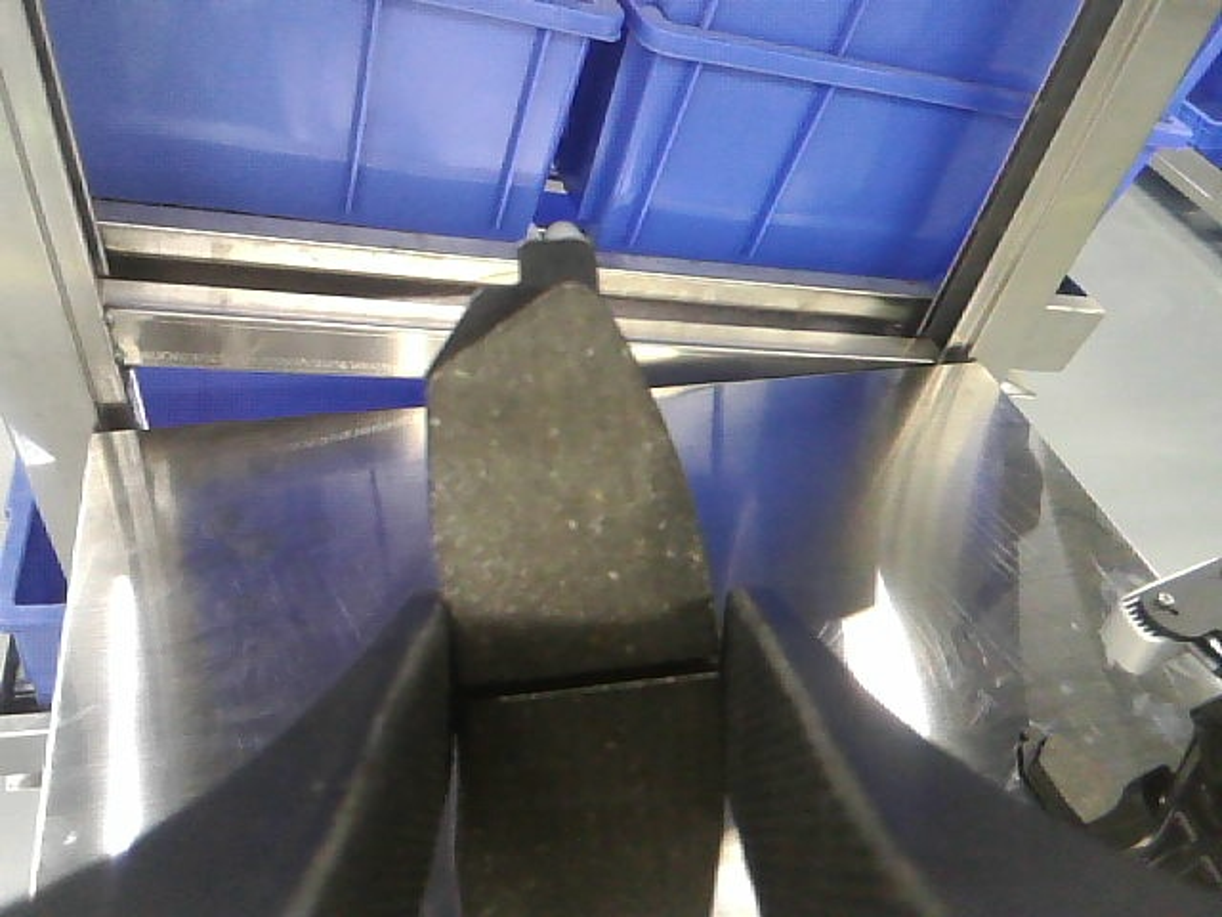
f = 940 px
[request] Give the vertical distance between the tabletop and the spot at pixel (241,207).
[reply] 0.077m
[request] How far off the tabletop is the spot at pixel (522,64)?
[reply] 0.173m
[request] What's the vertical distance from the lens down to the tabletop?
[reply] 0.411m
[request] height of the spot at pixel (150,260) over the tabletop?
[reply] 0.072m
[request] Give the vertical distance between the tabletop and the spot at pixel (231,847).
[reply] 0.341m
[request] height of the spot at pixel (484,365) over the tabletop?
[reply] 0.335m
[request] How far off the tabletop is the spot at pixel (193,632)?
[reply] 0.000m
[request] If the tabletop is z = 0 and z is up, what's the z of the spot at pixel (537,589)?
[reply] 0.321m
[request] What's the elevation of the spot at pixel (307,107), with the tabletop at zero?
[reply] 0.144m
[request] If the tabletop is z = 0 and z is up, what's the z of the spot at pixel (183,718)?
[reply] 0.000m
